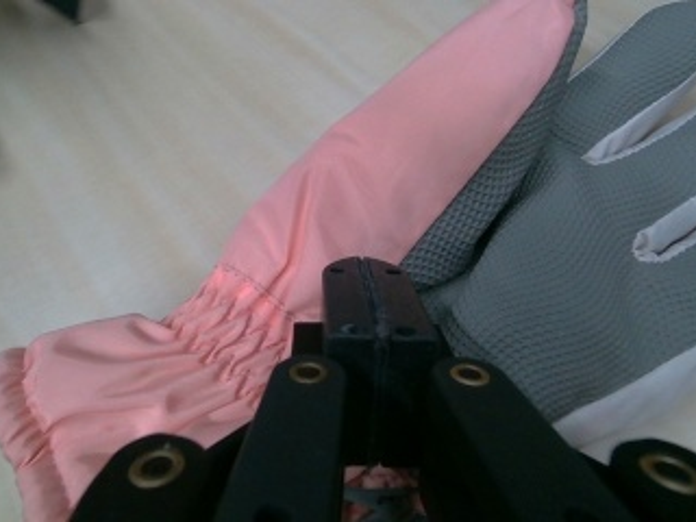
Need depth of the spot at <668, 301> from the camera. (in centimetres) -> 11.0
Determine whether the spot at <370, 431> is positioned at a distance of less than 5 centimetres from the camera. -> No.
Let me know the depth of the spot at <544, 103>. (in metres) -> 0.131
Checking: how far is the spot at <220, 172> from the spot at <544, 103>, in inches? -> 4.1
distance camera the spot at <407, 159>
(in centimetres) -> 14.2
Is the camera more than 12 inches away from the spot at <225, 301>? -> No.
